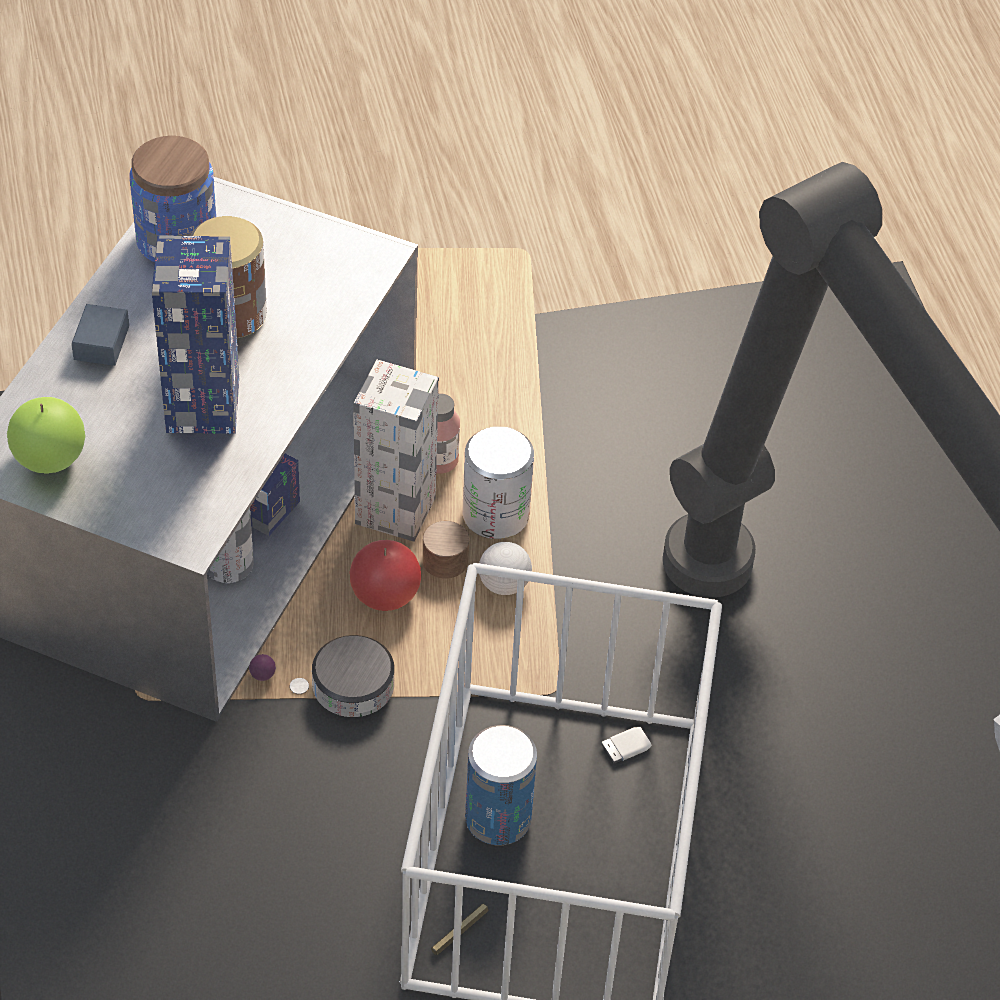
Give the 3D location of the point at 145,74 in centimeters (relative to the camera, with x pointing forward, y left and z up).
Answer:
(443.8, 64.0, 76.9)

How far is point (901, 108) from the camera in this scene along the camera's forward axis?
14.622 ft

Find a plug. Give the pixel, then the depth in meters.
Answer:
[626, 744], 2.502 meters

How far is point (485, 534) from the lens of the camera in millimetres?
2668

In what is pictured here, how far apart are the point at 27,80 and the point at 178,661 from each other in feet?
7.307

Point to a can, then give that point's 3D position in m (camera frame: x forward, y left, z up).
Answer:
(497, 482), at (2.597, 0.003, 0.018)

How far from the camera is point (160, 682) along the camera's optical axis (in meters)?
2.500

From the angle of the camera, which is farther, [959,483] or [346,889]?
[959,483]

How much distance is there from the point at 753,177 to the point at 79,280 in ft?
3.895

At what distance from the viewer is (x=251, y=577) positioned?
262.4 cm

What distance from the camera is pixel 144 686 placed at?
2.520m

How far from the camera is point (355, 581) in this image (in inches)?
101.35

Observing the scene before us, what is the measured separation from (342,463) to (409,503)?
0.461 ft

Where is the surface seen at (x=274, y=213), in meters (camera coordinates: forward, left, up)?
(2.635, 0.242, 0.307)

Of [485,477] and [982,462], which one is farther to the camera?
[485,477]

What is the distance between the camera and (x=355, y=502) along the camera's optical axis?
8.704ft

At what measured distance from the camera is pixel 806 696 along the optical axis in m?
2.561

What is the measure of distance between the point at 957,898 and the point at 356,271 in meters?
0.888
